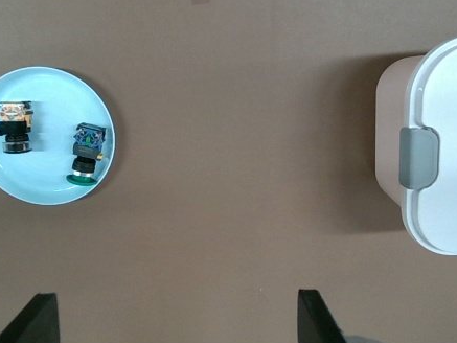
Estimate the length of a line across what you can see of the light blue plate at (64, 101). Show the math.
Real span ≈ 18.4 cm
Edges: (42, 67), (42, 204)
Apparent span = 204 - 67 = 137 px
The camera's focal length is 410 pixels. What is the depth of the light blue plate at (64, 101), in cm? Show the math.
Depth = focal length × real span / apparent span = 410 × 18.4 / 137 = 55.1 cm
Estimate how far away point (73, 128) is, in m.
0.546
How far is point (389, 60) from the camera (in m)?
0.545
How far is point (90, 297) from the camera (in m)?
0.603
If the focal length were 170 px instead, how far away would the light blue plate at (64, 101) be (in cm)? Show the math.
Depth = focal length × real span / apparent span = 170 × 18.4 / 137 = 22.8 cm
